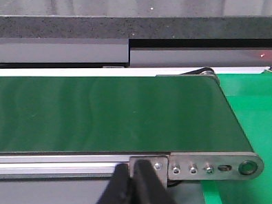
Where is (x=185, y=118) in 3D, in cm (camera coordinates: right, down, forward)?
(5.0, 1.6, 34.3)

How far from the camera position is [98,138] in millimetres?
310

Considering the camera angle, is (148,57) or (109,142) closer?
(109,142)

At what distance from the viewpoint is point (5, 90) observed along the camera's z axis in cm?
38.7

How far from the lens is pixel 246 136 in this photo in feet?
1.035

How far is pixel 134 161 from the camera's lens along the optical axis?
0.287m

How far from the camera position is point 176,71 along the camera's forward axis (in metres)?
0.603

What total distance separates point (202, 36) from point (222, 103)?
0.780 feet

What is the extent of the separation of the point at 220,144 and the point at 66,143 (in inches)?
5.41

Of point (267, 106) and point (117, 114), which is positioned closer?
point (117, 114)

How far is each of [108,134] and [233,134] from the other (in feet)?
0.381

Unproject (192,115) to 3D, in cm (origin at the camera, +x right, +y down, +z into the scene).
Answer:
(5.7, 1.4, 34.7)

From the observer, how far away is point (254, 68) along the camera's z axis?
615mm

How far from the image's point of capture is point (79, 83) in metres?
0.403

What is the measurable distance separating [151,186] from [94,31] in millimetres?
498

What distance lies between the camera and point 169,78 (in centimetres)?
41.9

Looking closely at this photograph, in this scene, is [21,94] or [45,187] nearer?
[45,187]
